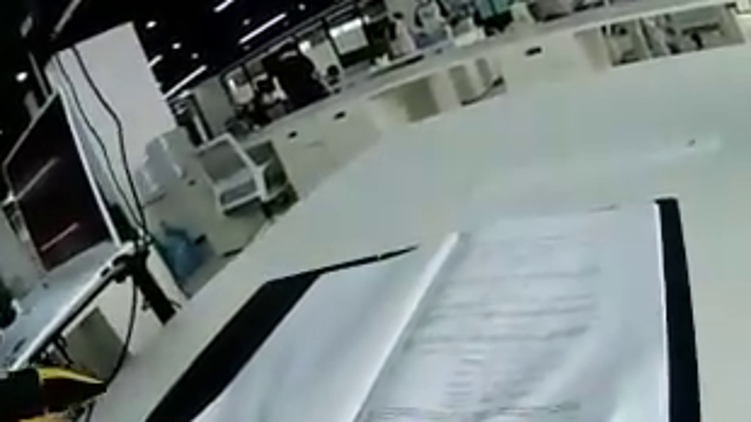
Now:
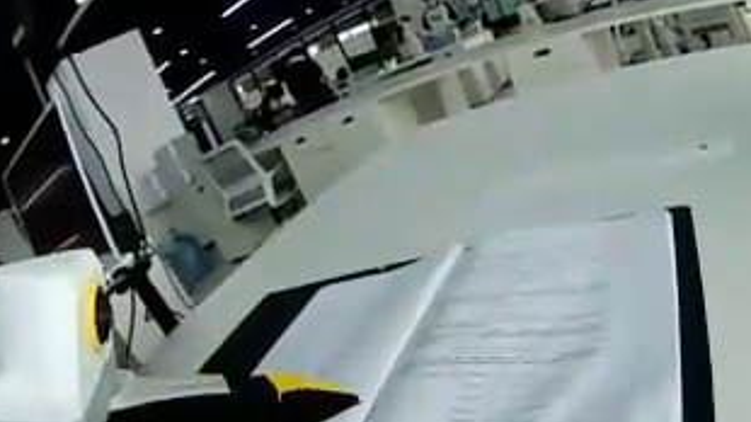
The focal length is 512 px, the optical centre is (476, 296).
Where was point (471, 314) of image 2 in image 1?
[468, 296]
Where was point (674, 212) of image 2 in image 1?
[661, 203]
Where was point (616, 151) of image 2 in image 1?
[606, 147]
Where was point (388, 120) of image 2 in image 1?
[380, 115]
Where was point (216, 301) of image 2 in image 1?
[211, 292]
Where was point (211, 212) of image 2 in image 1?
[202, 206]
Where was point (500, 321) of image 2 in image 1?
[496, 303]
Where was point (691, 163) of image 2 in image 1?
[679, 159]
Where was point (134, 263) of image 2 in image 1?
[134, 251]
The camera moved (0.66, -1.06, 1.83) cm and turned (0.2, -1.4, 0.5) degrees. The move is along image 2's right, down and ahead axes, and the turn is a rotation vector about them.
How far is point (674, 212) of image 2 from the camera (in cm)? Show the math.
In image 1: (661, 203)
Lens distortion: too large to triangulate
Depth by eye ≈ 39.4 cm
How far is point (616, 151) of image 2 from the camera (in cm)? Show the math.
In image 1: (606, 147)
Lens distortion: too large to triangulate
Depth by eye ≈ 56.5 cm
